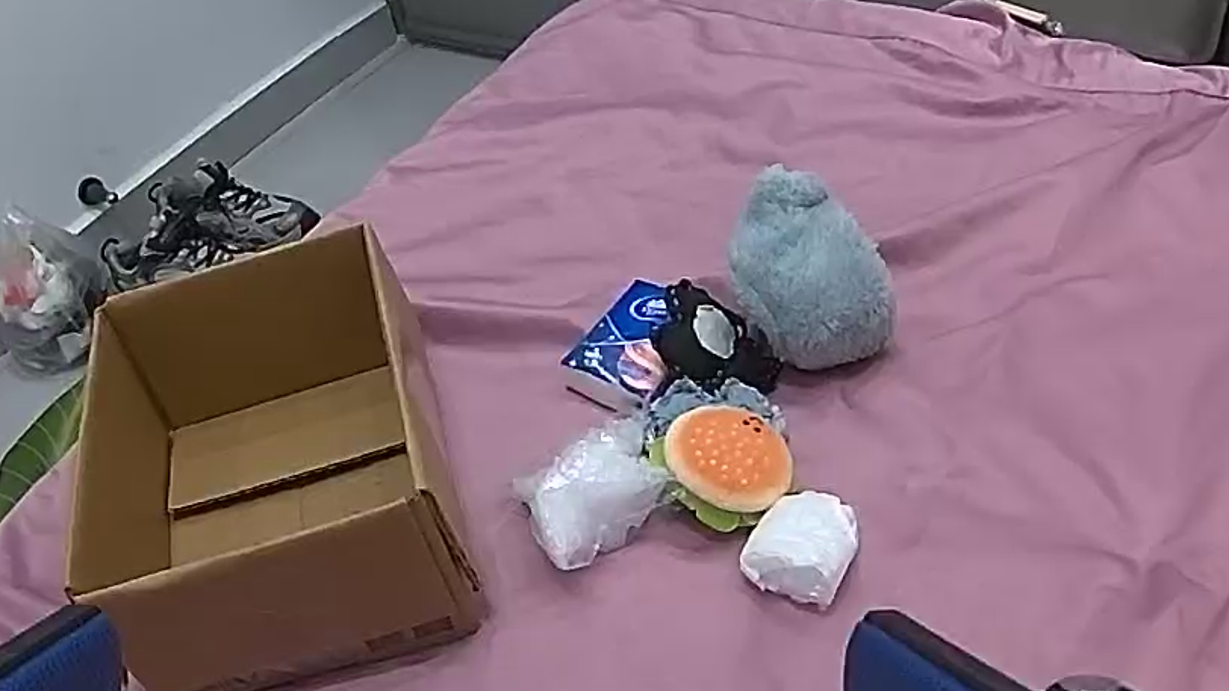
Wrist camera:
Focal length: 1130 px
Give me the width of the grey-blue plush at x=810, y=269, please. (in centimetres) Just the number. 9.9
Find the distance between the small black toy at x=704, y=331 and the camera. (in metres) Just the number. 0.553
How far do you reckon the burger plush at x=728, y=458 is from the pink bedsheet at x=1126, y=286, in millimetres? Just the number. 249
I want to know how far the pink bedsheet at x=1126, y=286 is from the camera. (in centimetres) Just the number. 52.4
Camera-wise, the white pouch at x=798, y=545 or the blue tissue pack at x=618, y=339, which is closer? white pouch
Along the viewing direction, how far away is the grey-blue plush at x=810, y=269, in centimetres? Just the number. 51.6
